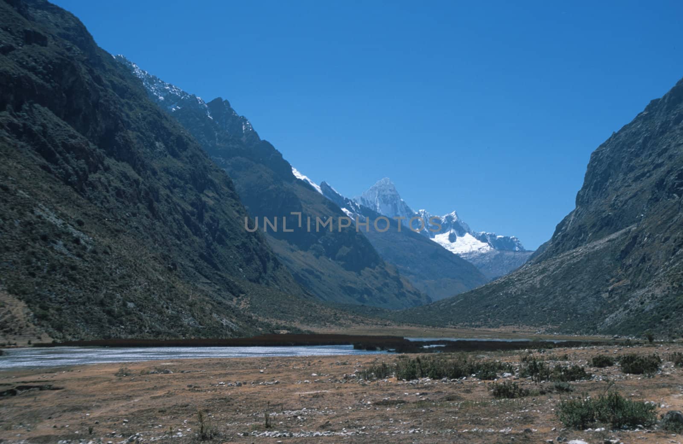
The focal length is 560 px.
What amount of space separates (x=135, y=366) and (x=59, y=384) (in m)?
11.3

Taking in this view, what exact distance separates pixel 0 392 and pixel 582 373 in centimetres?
3180

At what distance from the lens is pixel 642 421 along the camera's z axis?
711 inches

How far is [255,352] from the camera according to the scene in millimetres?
74062

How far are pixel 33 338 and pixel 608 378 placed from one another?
220 ft

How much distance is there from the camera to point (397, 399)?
86.9ft

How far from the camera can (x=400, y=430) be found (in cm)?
2030

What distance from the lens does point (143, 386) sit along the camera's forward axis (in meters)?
34.7

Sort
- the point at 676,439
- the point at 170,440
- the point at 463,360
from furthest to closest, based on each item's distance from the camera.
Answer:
the point at 463,360, the point at 170,440, the point at 676,439

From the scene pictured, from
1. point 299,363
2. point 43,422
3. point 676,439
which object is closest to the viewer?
point 676,439

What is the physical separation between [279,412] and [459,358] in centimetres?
1793

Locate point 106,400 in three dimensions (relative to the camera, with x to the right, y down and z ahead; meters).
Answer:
(-12.56, 9.54, 29.66)

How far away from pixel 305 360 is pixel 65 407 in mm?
28355

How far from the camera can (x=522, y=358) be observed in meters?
40.3

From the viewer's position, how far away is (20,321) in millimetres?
71375

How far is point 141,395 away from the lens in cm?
3141

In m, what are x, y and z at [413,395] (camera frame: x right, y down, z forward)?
(3.59, 8.65, 27.73)

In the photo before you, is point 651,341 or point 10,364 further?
point 651,341

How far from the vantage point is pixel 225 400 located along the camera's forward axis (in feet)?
95.1

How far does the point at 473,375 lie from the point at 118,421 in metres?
19.2

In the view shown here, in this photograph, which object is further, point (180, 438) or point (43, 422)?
point (43, 422)

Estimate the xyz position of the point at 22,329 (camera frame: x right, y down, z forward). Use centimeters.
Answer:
(-4046, 1361, 7038)

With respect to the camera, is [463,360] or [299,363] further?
[299,363]
